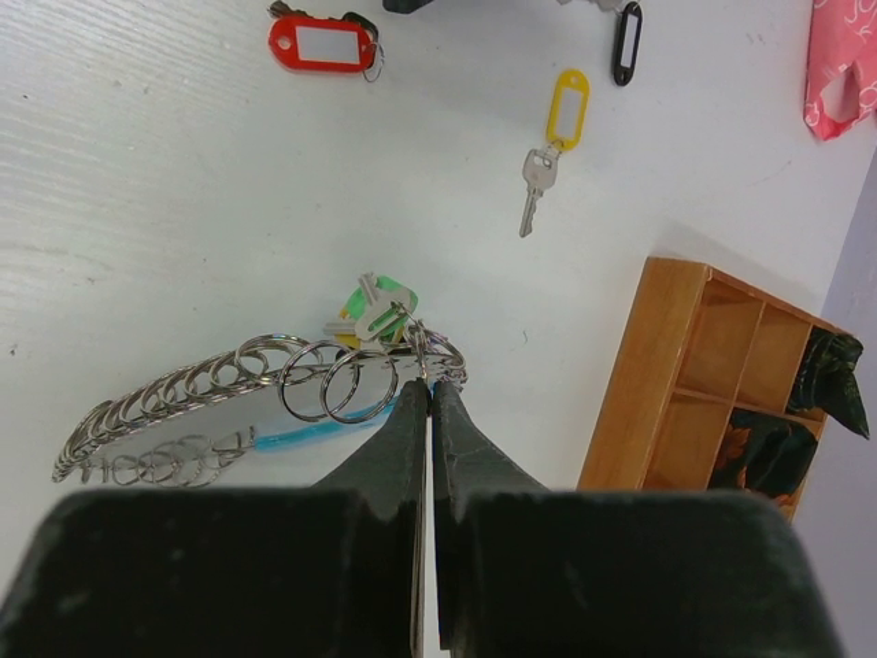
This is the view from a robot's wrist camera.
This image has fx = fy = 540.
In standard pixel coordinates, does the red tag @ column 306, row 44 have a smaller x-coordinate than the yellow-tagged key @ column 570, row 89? yes
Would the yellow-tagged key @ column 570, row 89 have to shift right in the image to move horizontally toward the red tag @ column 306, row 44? no
